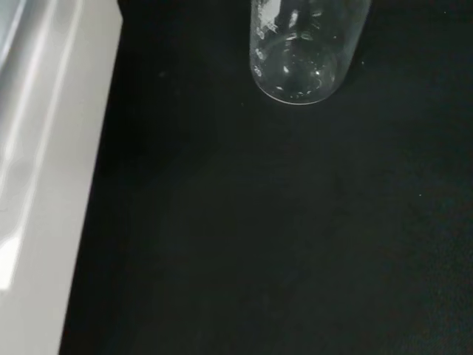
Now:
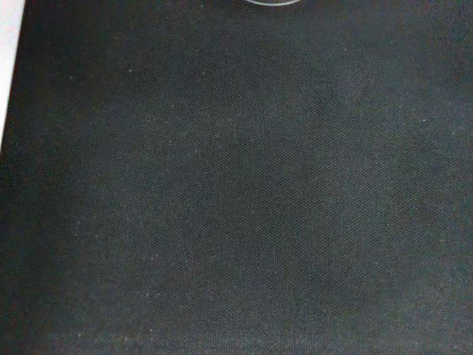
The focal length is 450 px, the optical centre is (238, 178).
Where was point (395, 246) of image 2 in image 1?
[403, 295]
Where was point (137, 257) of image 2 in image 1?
[191, 301]
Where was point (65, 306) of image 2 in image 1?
[131, 341]
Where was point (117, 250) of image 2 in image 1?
[174, 294]
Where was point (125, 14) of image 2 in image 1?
[180, 106]
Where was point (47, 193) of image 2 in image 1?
[117, 246]
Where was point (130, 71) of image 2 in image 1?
[184, 150]
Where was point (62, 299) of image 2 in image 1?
[128, 335]
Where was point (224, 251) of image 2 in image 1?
[262, 296]
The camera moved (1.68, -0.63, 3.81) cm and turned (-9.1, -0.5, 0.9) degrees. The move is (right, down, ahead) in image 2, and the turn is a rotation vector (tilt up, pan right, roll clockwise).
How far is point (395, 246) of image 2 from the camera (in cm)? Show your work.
Match in image 1: (403, 295)
Lens distortion: small
Corrected for the turn = (403, 295) rotated by (9.1, 0.5, -0.9) degrees = (404, 219)
Parallax in y = 219 - 246 = -27 px
Pixels from centre = 219 - 178 = 41 px
Depth = (focal length * move down - pixels from centre * move ahead) / parallax = (450 * (-0.63) - 41 * 3.81) / (-27) = (-283.5 - 156.21) / (-27) = -439.71 / (-27) = 16.3 cm
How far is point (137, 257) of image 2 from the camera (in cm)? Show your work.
Match in image 1: (191, 301)
Lens distortion: small
Corrected for the turn = (191, 301) rotated by (9.1, 0.5, -0.9) degrees = (198, 227)
Parallax in x = 198 - 137 = 61 px
Pixels from centre = 198 - 238 = -40 px
Depth = (focal length * move right - pixels from centre * move ahead) / parallax = (450 * 1.68 - (-40) * 3.81) / 61 = (756 - (-152.4)) / 61 = 908.4 / 61 = 14.9 cm
